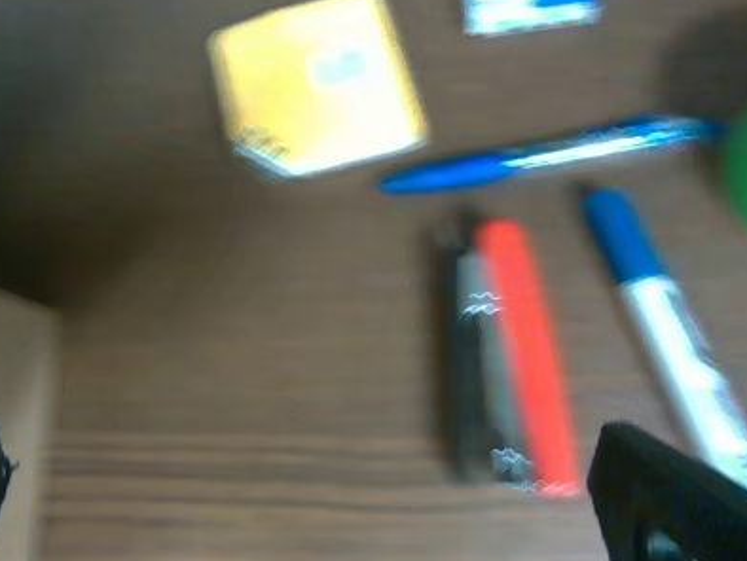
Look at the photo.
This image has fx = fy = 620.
remaining end effector advance to the blue pen seen at (653, 131)?
181 mm
Sideways move to line up with the blue cap seen at (619, 232), please.
right: 127 mm
How far away along the pointing direction is the blue cap seen at (619, 232) from the gripper fingertips?
151 mm
